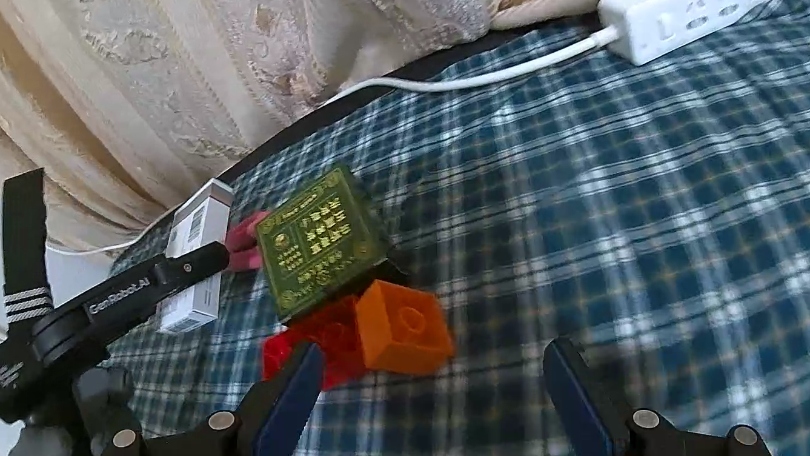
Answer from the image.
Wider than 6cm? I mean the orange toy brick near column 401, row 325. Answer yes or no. no
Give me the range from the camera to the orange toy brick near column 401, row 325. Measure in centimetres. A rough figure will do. 14cm
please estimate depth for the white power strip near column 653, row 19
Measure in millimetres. 176mm
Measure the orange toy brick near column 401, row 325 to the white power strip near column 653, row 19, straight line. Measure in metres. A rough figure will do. 0.23m
